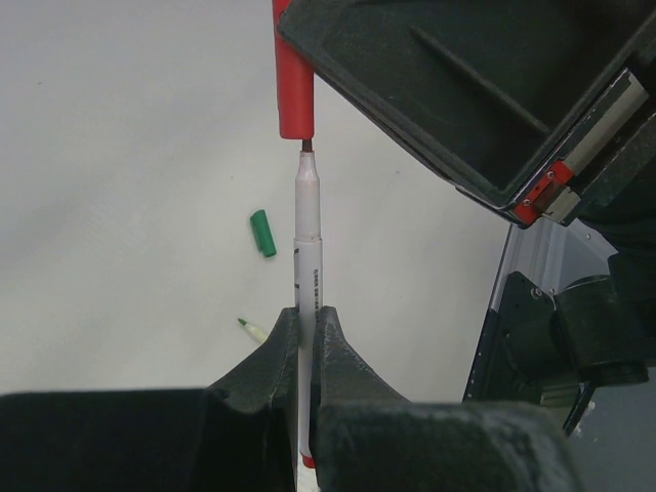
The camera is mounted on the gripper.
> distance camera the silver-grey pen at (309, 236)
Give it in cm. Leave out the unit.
13.2
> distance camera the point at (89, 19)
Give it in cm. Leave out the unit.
35.8
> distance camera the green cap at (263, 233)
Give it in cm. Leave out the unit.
34.2
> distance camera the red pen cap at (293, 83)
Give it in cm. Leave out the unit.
11.4
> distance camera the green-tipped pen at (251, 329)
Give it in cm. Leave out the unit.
30.6
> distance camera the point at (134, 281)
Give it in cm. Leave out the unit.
28.6
